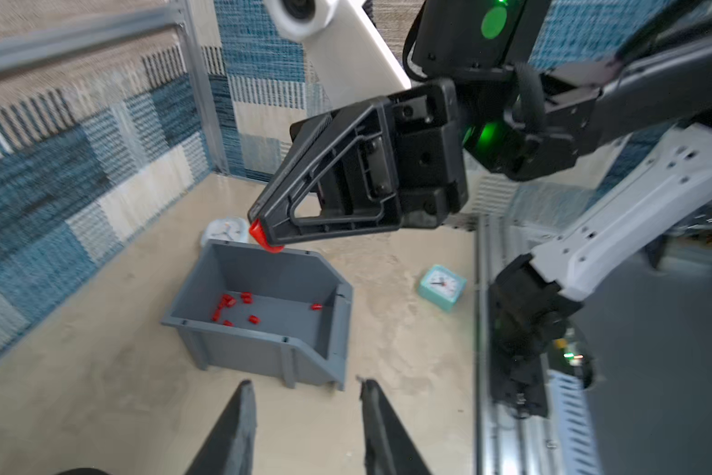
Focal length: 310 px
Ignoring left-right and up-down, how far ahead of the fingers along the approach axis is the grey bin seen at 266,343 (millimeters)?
216 millimeters
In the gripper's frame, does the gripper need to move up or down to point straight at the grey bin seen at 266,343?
Down
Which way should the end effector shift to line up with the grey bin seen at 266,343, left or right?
Left
